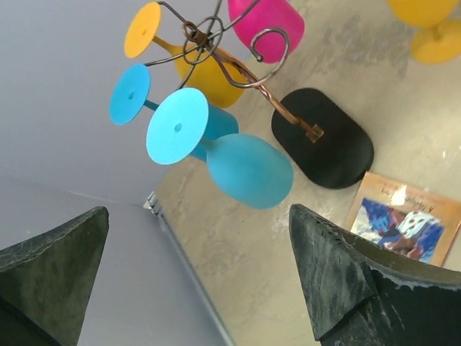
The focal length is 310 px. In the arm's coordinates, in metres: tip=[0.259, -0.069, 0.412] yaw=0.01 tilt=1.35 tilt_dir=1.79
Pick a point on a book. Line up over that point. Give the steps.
Book: pixel (411, 221)
Going straight down, the gripper lands at: (397, 268)
Gap right in the picture ≈ 0.033 m
Gap up in the picture ≈ 0.060 m
Picture right, in the arm's axes = (cos(yaw), sin(yaw)) = (cos(0.01), sin(0.01)) = (1.000, 0.010)
Picture up, in the arm's axes = (-sin(yaw), cos(yaw)) = (-0.010, 1.000)
Move = gap right × picture right + gap up × picture up = 0.033 × (1.000, 0.010) + 0.060 × (-0.010, 1.000) = (0.032, 0.060) m
New position = tip + move = (0.259, -0.069) + (0.032, 0.060) = (0.291, -0.009) m
Length of the move = √(0.032² + 0.060²) = 0.068 m
Lined up before the move (within 0.02 m)? 0.068 ≥ 0.02, so no
